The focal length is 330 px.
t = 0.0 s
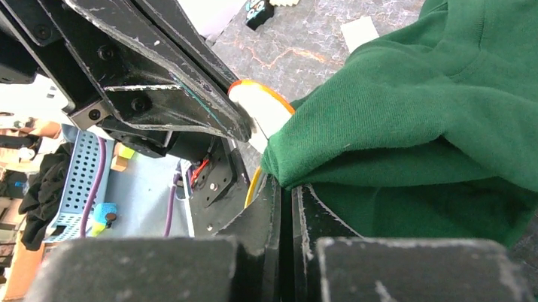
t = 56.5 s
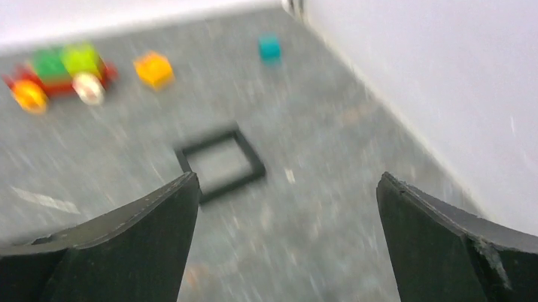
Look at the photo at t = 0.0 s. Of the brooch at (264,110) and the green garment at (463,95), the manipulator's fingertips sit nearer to the brooch.
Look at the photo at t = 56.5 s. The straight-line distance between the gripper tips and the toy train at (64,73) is 35.9 centimeters.
